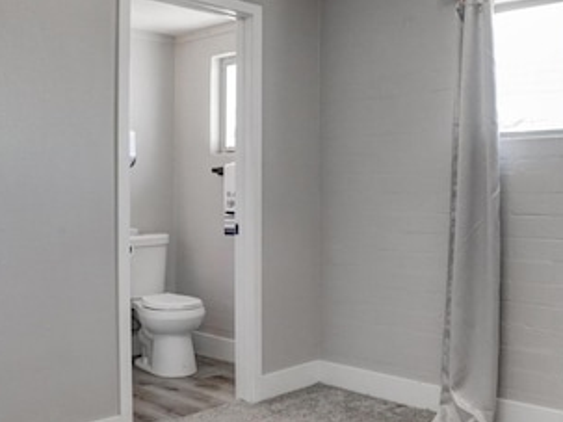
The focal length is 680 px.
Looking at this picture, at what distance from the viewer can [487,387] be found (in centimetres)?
295

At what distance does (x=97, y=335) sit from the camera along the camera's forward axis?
9.97 feet

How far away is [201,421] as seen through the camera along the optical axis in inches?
131

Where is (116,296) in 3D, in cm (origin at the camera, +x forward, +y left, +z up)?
(309, 72, -37)

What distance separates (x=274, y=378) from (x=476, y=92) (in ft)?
6.09

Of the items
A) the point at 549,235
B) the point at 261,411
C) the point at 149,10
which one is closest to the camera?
the point at 549,235

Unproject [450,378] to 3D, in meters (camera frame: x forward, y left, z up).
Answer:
(3.05, -0.78, -0.76)

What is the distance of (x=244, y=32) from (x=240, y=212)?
0.97 m

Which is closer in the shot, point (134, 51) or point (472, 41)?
point (472, 41)

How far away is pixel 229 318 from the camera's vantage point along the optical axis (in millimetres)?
4757

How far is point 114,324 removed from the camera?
10.1 ft

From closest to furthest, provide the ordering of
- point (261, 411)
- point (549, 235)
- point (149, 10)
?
point (549, 235)
point (261, 411)
point (149, 10)

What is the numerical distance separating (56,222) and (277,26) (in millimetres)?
1615

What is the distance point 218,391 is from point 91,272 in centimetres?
126

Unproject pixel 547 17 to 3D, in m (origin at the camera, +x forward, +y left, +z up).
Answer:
(2.88, -1.19, 0.86)

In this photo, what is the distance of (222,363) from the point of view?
4.64 metres

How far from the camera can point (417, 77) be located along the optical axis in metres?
3.38

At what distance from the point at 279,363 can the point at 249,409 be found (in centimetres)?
36

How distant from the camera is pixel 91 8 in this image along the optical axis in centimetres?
297

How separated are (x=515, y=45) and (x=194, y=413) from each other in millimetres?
2380

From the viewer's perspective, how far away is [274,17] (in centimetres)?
370

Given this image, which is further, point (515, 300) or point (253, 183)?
point (253, 183)

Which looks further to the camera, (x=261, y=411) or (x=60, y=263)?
(x=261, y=411)
